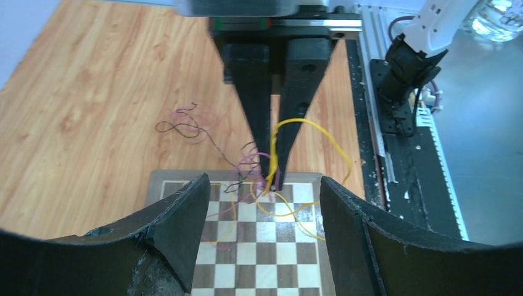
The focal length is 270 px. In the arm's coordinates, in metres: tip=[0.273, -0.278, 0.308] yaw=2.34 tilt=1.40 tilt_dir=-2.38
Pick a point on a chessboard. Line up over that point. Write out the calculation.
Chessboard: pixel (262, 259)
Spot straight below the gripper: (259, 253)
Gap right in the image ≈ 0.004 m
Gap up in the image ≈ -0.007 m
Image right, in the arm's axes = (cos(yaw), sin(yaw)) = (cos(2.34), sin(2.34)) = (-0.696, 0.718)
Image up, in the arm's axes = (-sin(yaw), cos(yaw)) = (-0.718, -0.696)
Move = gap right × image right + gap up × image up = 0.004 × (-0.696, 0.718) + (-0.007) × (-0.718, -0.696) = (0.002, 0.008) m
Goal = tip + move = (0.273, -0.278) + (0.002, 0.008) = (0.275, -0.270) m
Length of the move = √(0.002² + 0.008²) = 0.008 m
Already lined up (within 0.02 m)? 0.008 < 0.02, so yes
